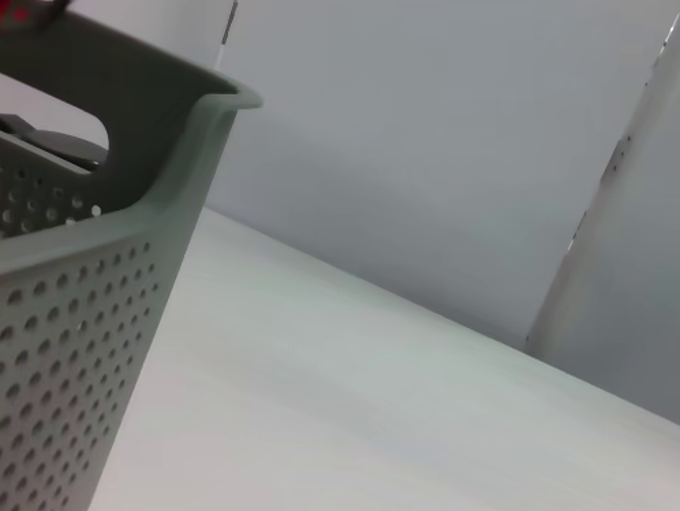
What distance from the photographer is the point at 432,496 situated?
1.551 ft

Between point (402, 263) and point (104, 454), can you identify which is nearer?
point (104, 454)

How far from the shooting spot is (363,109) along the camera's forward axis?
0.800m

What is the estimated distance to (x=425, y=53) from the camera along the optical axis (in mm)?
778

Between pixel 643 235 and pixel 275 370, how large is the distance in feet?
1.353

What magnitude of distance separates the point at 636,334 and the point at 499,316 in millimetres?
133

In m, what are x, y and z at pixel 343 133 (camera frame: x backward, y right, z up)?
(-0.809, 0.003, 0.119)

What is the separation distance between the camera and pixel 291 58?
805mm

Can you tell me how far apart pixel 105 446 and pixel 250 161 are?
0.537 m

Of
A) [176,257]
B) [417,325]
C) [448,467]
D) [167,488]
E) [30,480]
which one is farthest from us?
[417,325]

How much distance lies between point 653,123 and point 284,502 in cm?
51.9

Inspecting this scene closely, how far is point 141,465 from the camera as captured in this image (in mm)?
407

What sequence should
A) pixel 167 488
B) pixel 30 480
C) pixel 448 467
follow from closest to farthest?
pixel 30 480 → pixel 167 488 → pixel 448 467

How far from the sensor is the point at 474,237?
80.3 centimetres

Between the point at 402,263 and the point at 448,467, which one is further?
the point at 402,263

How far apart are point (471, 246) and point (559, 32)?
0.212 m

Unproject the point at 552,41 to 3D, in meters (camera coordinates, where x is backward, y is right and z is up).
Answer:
(-0.752, 0.192, 0.194)

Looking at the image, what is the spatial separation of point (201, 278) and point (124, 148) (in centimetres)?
31.7

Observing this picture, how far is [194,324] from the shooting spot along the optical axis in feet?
1.882

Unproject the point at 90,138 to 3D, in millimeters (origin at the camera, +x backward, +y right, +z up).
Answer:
(-687, -204, 96)

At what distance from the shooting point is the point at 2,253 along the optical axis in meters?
0.187

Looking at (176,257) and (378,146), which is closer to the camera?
(176,257)

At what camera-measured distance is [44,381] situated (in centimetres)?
24.1
